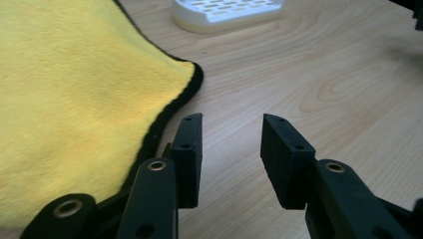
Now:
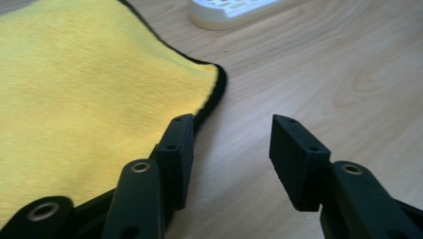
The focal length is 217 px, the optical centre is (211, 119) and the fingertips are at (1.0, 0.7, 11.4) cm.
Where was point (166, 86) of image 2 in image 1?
[142, 74]
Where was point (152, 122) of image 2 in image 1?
[125, 108]
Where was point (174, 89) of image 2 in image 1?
[150, 78]
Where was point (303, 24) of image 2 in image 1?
[278, 37]
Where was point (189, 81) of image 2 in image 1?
[165, 72]
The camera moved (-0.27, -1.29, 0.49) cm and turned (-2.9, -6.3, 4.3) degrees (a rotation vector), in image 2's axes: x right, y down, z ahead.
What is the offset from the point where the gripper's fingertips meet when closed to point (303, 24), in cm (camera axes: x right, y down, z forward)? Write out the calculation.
Match in image 1: (278, 37)
Lens distortion: small, but the shift is too small to rely on once the turn is undone
Depth by eye ≈ 25.1 cm
Right of the camera = (x − centre x) × depth / focal length = (303 − 211) × 25.1 / 217 = 10.6 cm
Down from the camera = (y − centre y) × depth / focal length = (24 − 119) × 25.1 / 217 = -11.0 cm
Offset = (right, down, depth) − fingertips = (10.6, -11.0, 25.1) − (1.0, 0.7, 11.4) = (9.6, -11.7, 13.7) cm
Between the fingers? no
